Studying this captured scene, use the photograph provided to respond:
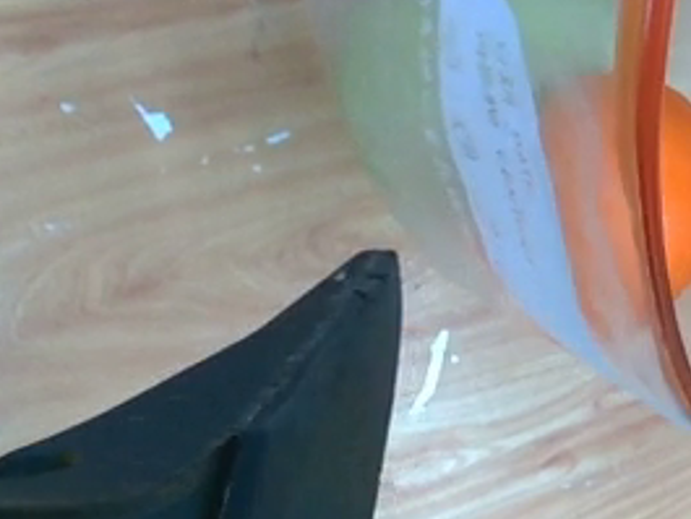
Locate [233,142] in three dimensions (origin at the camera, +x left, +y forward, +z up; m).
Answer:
(0.039, 0.375, 0.042)

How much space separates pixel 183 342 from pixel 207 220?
43mm

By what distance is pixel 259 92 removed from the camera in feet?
1.234

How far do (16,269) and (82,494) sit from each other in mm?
305

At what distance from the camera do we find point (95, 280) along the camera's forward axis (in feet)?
1.208

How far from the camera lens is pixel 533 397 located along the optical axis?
1.350ft

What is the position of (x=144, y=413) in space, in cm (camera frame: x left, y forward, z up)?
(1.7, 9.6, -1.3)

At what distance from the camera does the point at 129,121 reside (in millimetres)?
366

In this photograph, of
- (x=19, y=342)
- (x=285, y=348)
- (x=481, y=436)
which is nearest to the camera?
(x=285, y=348)

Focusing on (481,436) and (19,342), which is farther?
(481,436)

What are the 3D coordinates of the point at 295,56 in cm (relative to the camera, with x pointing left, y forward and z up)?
(1.8, 37.8, 7.4)

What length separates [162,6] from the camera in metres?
0.366

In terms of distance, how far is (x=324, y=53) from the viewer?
380mm

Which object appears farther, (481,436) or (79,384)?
(481,436)

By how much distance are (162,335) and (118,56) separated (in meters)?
0.097

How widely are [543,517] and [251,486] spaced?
0.350 metres

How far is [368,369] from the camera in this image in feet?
0.447

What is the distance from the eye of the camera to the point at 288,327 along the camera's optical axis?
0.389ft

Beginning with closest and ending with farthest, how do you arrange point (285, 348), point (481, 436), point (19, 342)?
point (285, 348), point (19, 342), point (481, 436)

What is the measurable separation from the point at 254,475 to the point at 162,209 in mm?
290

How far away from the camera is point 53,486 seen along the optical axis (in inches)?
2.85

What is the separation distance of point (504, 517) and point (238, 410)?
33.8 centimetres

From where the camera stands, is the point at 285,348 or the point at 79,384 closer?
the point at 285,348
